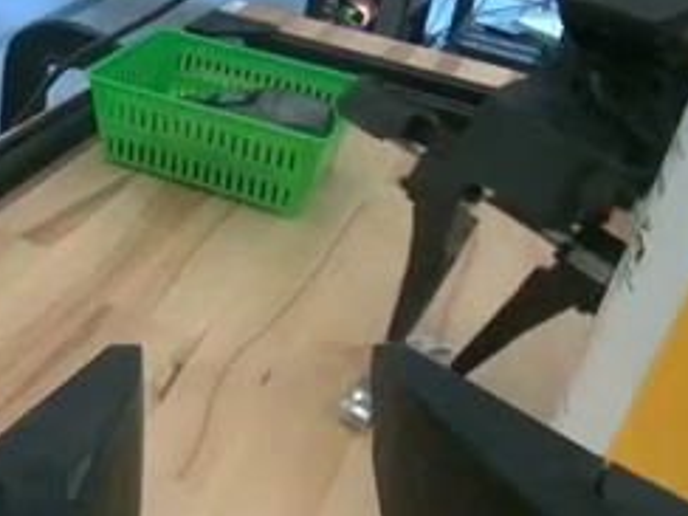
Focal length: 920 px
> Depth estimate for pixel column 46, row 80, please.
approximately 60.1cm
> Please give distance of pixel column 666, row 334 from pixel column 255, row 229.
approximately 31.8cm
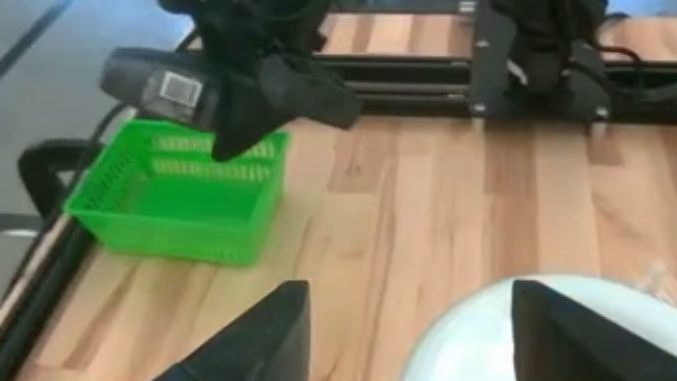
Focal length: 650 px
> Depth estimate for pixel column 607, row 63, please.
approximately 62.2cm
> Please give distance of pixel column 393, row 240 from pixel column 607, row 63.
approximately 29.1cm
